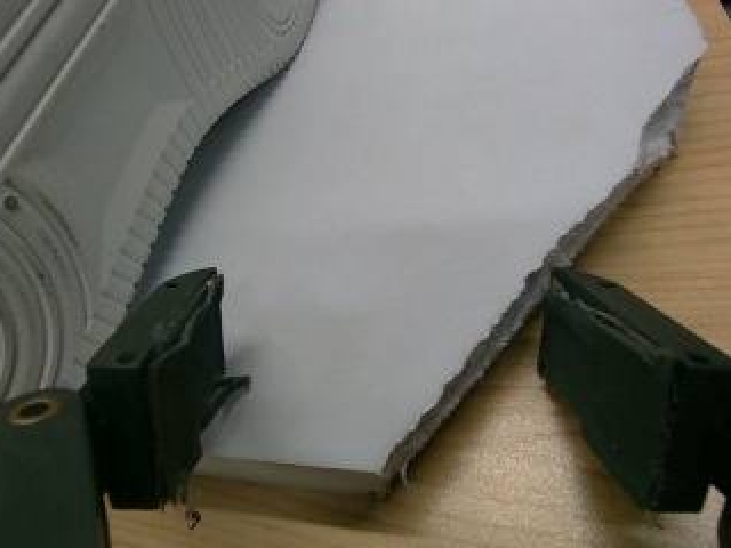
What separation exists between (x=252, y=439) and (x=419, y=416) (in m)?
0.033

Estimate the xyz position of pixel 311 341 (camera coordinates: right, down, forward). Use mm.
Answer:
(-12, 14, 106)

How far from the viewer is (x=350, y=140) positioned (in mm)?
144

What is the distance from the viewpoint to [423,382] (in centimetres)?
9.4

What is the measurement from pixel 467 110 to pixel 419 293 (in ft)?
0.197

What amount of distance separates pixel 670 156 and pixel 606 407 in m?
0.091

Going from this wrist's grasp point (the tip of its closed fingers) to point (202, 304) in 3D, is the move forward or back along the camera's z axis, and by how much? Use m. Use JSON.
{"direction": "back", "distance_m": 0.027}

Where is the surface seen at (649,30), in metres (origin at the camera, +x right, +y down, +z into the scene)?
(0.076, -0.065, 0.135)

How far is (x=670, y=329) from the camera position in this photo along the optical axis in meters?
0.069

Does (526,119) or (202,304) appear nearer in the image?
(202,304)

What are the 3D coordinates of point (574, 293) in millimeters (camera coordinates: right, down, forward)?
(34, 3, 84)

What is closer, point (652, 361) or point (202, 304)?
point (652, 361)

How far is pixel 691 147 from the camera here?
13.4 centimetres

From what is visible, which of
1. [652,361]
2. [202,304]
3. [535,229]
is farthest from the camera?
[535,229]

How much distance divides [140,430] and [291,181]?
0.089m

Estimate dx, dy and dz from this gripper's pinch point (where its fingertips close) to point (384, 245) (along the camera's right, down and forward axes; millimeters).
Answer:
(2, -13, 4)

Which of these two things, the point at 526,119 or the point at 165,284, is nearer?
the point at 165,284

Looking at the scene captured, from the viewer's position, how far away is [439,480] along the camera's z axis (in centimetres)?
10.1

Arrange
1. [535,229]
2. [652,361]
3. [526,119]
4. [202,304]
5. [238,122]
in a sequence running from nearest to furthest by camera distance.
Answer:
[652,361] < [202,304] < [535,229] < [526,119] < [238,122]

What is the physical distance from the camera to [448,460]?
4.05 inches

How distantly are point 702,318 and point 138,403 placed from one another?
109 mm

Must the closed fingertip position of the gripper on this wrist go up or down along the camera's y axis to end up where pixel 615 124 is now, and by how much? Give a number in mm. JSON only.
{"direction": "up", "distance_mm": 41}

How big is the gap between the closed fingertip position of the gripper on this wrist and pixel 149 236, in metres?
0.059

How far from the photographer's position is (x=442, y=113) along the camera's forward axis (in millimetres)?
140

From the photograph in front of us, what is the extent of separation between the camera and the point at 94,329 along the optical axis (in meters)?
0.105

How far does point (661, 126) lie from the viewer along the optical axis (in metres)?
0.120
